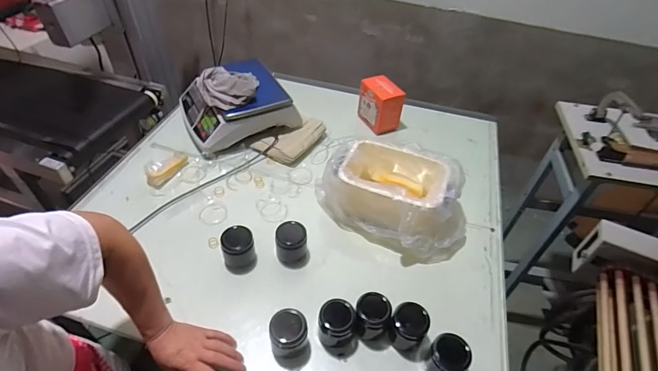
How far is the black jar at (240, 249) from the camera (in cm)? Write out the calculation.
Edge pixels: (238, 225), (238, 274)
Real span: about 10.3 cm
Apparent span = 274 - 225 = 49 px
Focal length: about 380 px
Distance from the camera = focal length * real span / apparent span = 380 * 10.3 / 49 = 79.9 cm
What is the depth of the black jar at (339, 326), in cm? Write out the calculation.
Edge pixels: (336, 298), (336, 348)
Real span: about 9.0 cm
Apparent span = 348 - 298 = 50 px
Distance from the camera = focal length * real span / apparent span = 380 * 9.0 / 50 = 68.4 cm
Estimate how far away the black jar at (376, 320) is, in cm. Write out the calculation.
Edge pixels: (373, 291), (373, 342)
Real span: about 9.3 cm
Apparent span = 342 - 291 = 51 px
Distance from the camera = focal length * real span / apparent span = 380 * 9.3 / 51 = 69.3 cm
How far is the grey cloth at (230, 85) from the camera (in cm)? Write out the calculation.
Edge pixels: (194, 80), (255, 93)
Real span: about 16.9 cm
Apparent span = sqrt((255 - 194)^2 + (93 - 80)^2) = 62 px
Distance from the camera = focal length * real span / apparent span = 380 * 16.9 / 62 = 103.6 cm
